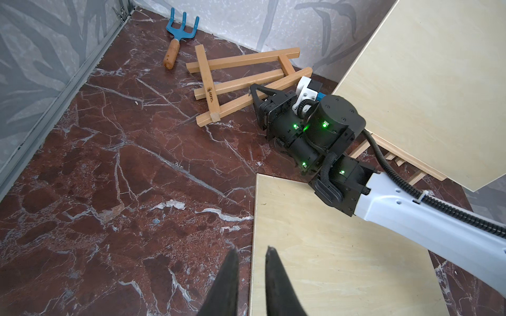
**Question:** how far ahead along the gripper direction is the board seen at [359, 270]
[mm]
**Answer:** 158

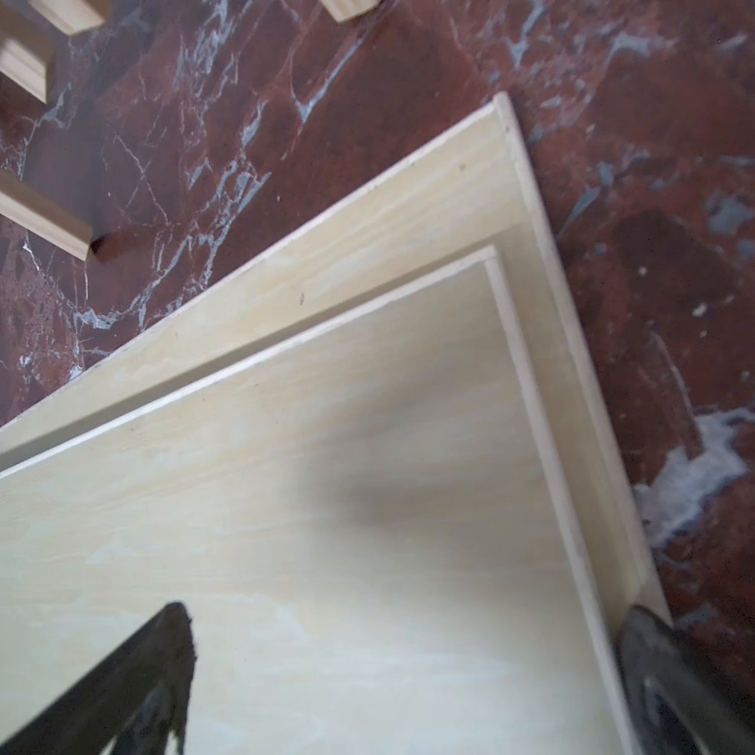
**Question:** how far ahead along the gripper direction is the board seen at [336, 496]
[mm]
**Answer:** 42

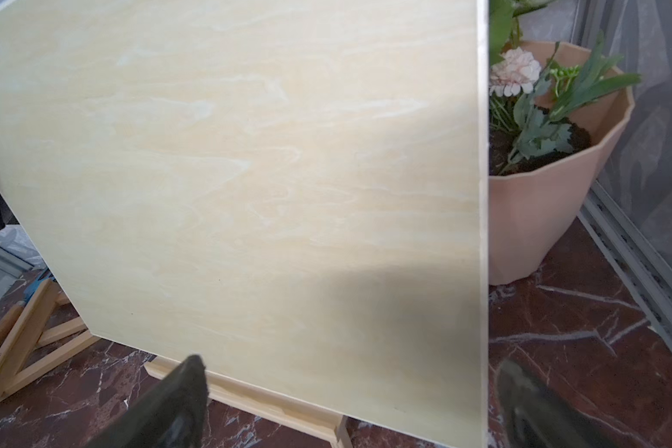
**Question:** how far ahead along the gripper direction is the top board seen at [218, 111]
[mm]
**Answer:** 92

